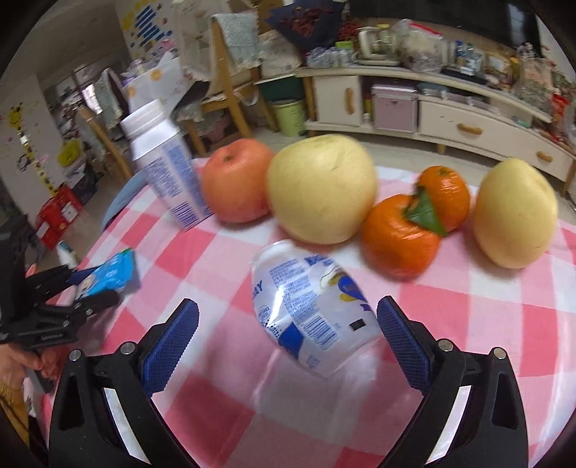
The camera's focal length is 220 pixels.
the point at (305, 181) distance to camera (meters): 0.13
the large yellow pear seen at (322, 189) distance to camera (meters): 0.13
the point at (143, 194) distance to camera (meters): 0.32
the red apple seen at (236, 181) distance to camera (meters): 0.17
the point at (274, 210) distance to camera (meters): 0.16
